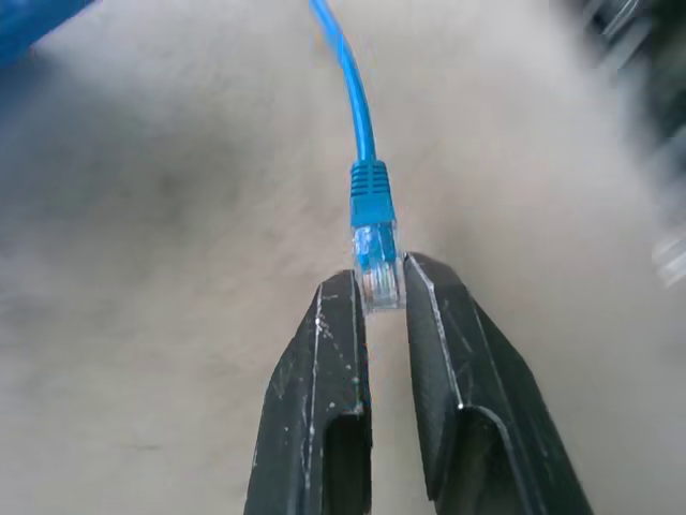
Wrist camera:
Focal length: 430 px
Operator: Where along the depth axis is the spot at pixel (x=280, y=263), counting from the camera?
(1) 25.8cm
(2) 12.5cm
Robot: (2)
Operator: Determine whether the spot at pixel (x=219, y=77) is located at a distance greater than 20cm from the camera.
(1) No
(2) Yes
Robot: (1)
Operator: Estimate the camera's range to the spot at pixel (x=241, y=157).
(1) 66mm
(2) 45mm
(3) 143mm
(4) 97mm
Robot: (3)
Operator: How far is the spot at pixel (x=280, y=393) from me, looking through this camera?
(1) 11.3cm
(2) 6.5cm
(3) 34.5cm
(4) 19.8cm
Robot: (2)
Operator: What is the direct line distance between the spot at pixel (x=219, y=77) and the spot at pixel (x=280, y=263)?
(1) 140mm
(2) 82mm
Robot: (2)
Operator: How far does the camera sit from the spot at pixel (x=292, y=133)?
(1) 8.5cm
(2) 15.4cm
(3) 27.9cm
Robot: (2)
